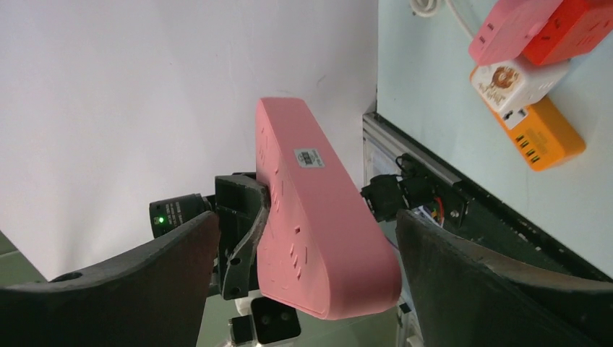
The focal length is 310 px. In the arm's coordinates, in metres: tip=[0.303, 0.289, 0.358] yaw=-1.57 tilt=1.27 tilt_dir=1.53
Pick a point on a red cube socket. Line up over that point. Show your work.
Red cube socket: at (580, 23)
Spot straight below the gripper: (307, 210)
Offset right in the image ≈ -0.095 m (as if seen from straight overhead; perspective puts the point's pixel right of the landing spot)
Offset up in the image ≈ 0.020 m
Image right, in the arm's axes = (cos(yaw), sin(yaw)) = (cos(-1.57), sin(-1.57)) = (0.001, -1.000)
Image up, in the arm's axes = (-sin(yaw), cos(yaw)) = (1.000, 0.001)
Move = offset right · image right + offset up · image up = -0.095 · (0.001, -1.000) + 0.020 · (1.000, 0.001) = (0.020, 0.095) m
Goal = tip + move = (0.303, 0.289) + (0.020, 0.095) = (0.323, 0.384) m
Length of the move = √(0.020² + 0.095²) = 0.097 m
Lined up before the move (within 0.02 m)? 0.097 ≥ 0.02, so no
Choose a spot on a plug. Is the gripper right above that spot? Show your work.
Plug: at (512, 83)
Spot straight below the gripper: (307, 210)
Offset right in the image ≈ -0.120 m (as if seen from straight overhead; perspective puts the point's pixel right of the landing spot)
Offset up in the image ≈ -0.048 m (as if seen from straight overhead; perspective puts the point's pixel above the landing spot)
Image right, in the arm's axes = (cos(yaw), sin(yaw)) = (cos(-1.57), sin(-1.57)) = (0.001, -1.000)
Image up, in the arm's axes = (-sin(yaw), cos(yaw)) = (1.000, 0.001)
Move = offset right · image right + offset up · image up = -0.120 · (0.001, -1.000) + (-0.048) · (1.000, 0.001) = (-0.048, 0.120) m
Goal = tip + move = (0.303, 0.289) + (-0.048, 0.120) = (0.255, 0.409) m
Length of the move = √((-0.048)² + 0.120²) = 0.129 m
Lined up (within 0.02 m)? 0.129 ≥ 0.02, so no
